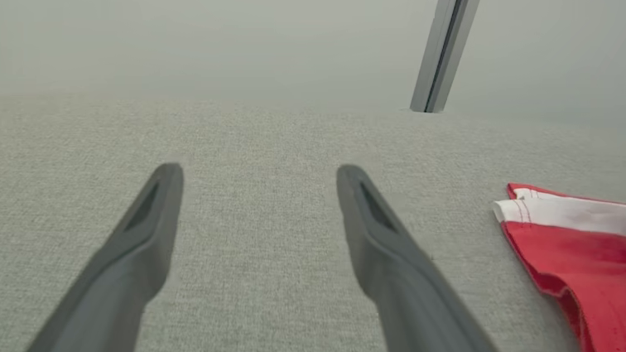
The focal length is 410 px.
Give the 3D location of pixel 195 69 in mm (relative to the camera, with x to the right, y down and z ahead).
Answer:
(-219, -196, 727)

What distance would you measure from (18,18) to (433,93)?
784mm

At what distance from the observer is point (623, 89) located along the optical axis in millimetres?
781

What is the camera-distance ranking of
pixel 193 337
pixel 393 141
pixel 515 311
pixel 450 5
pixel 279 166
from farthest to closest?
pixel 450 5 → pixel 393 141 → pixel 279 166 → pixel 515 311 → pixel 193 337

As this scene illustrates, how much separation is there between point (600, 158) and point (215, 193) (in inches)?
14.18

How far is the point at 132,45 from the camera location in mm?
695

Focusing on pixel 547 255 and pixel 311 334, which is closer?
pixel 311 334

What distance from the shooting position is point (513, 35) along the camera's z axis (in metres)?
0.71

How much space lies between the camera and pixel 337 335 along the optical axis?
0.21 metres

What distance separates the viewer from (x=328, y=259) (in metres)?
0.25

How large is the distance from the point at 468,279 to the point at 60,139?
1.107 feet

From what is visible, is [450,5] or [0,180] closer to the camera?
[0,180]

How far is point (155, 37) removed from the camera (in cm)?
68.8

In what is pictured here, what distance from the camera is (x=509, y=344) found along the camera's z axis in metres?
0.22

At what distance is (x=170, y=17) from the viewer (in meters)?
0.67

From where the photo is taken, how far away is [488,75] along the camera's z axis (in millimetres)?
757

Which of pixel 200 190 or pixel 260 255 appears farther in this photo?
pixel 200 190

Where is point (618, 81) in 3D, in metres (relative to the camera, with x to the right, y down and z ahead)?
(0.551, -0.172, 0.771)

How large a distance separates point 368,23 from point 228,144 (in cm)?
44.3

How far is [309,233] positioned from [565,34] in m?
0.68

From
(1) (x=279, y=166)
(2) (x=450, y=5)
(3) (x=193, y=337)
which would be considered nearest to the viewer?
(3) (x=193, y=337)

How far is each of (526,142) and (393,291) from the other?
15.85 inches

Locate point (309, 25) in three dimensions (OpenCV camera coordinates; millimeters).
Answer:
(-7, -260, 689)
